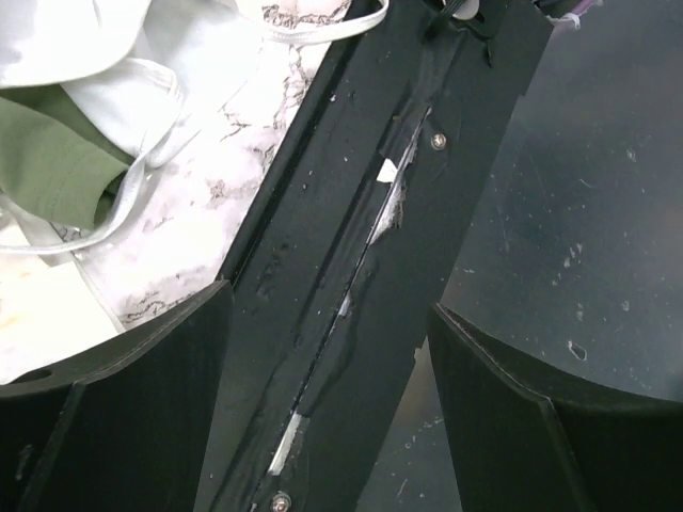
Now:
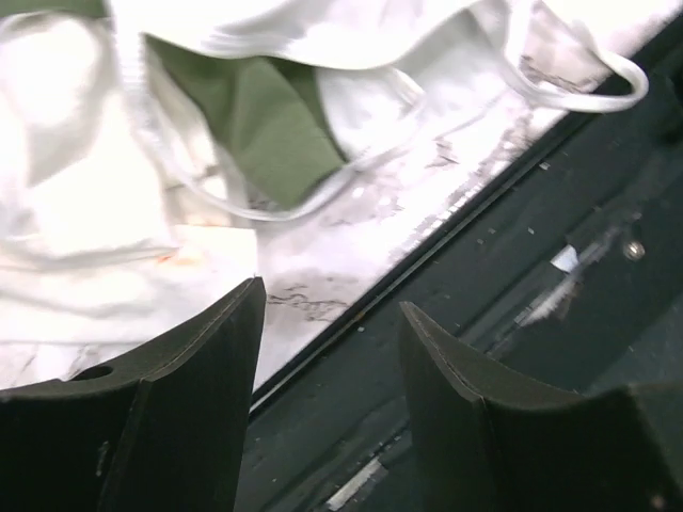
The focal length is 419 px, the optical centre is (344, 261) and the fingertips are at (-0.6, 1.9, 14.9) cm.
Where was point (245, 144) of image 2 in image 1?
[15, 183]
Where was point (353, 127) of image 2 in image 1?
[126, 128]
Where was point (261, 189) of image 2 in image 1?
[53, 220]
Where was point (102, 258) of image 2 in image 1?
out of view
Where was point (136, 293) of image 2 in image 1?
out of view
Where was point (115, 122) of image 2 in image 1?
out of view
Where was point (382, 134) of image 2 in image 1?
[152, 124]
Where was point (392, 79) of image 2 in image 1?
[140, 70]
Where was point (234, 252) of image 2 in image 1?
[61, 290]
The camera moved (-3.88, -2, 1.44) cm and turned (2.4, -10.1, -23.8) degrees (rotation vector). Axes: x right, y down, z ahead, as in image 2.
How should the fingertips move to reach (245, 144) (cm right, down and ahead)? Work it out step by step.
Same point in image 1: (15, 183)
Lens distortion: small
Without the rotation = (15, 183) rotated by (-2.4, 10.1, 23.8) degrees = (169, 110)
Parallax in x = 169 - 245 = -76 px
Pixels from centre = 169 - 344 = -175 px
Depth = (focal length × move right - pixels from centre × move ahead) / parallax = (419 × (-3.88) - (-175) × 1.44) / (-76) = (-1625.72 - (-252)) / (-76) = -1373.72 / (-76) = 18.1 cm
Right of the camera = (x - centre x) × depth / focal length = (245 - 344) × 18.1 / 419 = -4.3 cm
Down from the camera = (y - centre y) × depth / focal length = (144 - 261) × 18.1 / 419 = -5.1 cm
From the fingertips = (right, down, depth) - fingertips = (-4.3, -5.1, 18.1) - (-0.6, 1.9, 14.9) = (-3.7, -7.0, 3.2) cm
If I closed now, would that point be between the fingertips? no
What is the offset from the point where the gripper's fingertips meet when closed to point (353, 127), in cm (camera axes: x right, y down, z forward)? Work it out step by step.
Same point in image 1: (126, 128)
Lens distortion: small
Without the rotation = (126, 128) rotated by (-2.4, 10.1, 23.8) degrees = (275, 98)
Parallax in x = 275 - 353 = -78 px
Pixels from centre = 275 - 344 = -69 px
Depth = (focal length × move right - pixels from centre × move ahead) / parallax = (419 × (-3.88) - (-69) × 1.44) / (-78) = (-1625.72 - (-99.36)) / (-78) = -1526.36 / (-78) = 19.6 cm
Right of the camera = (x - centre x) × depth / focal length = (353 - 344) × 19.6 / 419 = 0.4 cm
Down from the camera = (y - centre y) × depth / focal length = (127 - 261) × 19.6 / 419 = -6.3 cm
From the fingertips = (right, down, depth) - fingertips = (0.4, -6.3, 19.6) - (-0.6, 1.9, 14.9) = (1.0, -8.2, 4.7) cm
If I closed now, would that point be between the fingertips? no
